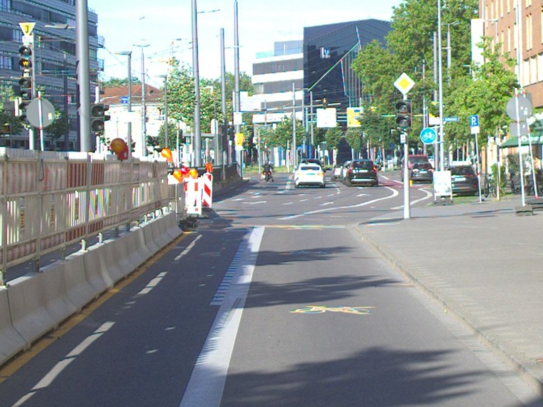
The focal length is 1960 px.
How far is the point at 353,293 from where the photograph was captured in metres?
23.2

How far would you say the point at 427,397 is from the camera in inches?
508

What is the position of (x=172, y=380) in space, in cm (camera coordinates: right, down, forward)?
(-69, 123, 1382)

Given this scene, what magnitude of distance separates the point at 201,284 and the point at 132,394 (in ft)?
37.6

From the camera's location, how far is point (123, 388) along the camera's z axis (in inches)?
528

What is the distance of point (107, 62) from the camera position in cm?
4615

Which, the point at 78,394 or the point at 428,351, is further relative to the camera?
the point at 428,351

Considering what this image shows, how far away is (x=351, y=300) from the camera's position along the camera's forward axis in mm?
22155

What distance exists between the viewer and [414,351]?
630 inches

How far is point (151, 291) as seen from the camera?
23.3 metres

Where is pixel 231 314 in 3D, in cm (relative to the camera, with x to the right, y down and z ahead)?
(-40, 111, 1977)

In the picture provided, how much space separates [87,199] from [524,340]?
6.16m

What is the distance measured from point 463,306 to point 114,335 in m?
4.43

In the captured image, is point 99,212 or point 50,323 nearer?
point 50,323

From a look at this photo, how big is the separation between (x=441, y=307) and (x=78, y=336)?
5.11 meters

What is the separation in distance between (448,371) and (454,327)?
366 centimetres

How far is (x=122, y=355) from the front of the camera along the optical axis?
51.3 feet

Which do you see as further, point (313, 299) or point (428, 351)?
point (313, 299)

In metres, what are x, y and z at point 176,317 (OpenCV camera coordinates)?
(-0.95, 1.12, 19.55)

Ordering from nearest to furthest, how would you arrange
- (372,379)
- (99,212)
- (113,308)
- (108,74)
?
(372,379)
(113,308)
(99,212)
(108,74)

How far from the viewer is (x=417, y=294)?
23.4 meters

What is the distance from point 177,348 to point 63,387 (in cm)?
281

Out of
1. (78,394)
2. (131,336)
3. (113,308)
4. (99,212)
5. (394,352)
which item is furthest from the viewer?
(99,212)
